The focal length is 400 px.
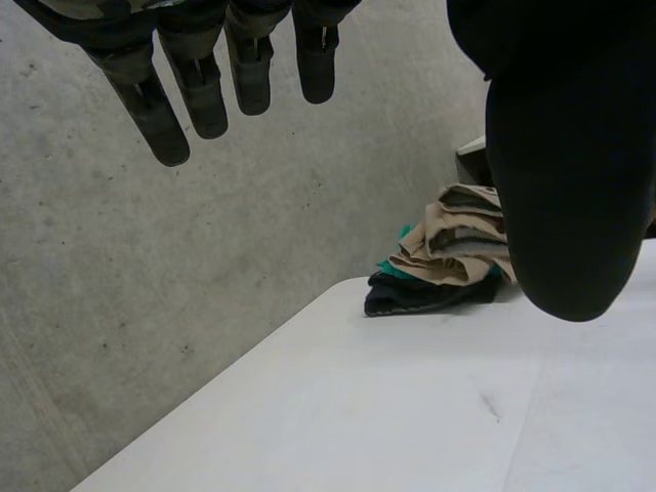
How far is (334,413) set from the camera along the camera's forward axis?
489mm

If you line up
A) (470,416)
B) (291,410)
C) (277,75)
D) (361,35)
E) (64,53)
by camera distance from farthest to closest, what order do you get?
(361,35) → (277,75) → (64,53) → (291,410) → (470,416)

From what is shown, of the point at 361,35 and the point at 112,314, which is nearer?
the point at 112,314

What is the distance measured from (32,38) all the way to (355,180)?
2.534 ft

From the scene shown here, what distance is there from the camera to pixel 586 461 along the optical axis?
310 mm

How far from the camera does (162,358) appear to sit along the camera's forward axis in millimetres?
677

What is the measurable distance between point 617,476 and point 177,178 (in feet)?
2.394

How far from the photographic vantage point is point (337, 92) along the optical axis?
3.794 feet

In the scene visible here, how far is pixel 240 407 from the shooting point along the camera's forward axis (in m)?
0.591

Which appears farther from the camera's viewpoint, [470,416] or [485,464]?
[470,416]

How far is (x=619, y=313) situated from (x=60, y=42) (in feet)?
2.874

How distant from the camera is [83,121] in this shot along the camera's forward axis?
63.4 centimetres

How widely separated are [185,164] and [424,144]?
1026 millimetres

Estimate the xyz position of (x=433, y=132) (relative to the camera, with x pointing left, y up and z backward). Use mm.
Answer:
(-413, 464, -1596)

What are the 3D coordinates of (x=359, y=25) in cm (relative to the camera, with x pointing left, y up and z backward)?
(-9.8, 72.8, -129.6)

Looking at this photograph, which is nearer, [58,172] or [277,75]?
[58,172]

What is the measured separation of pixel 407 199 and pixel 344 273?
0.446 metres

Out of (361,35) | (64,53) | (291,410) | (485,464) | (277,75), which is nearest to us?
(485,464)

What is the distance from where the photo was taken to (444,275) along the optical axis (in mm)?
624

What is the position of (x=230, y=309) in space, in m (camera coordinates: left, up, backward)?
(0.194, -0.117, -0.790)

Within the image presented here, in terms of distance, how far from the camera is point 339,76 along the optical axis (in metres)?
1.177

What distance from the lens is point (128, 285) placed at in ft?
2.139

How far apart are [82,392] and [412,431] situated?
47.8cm
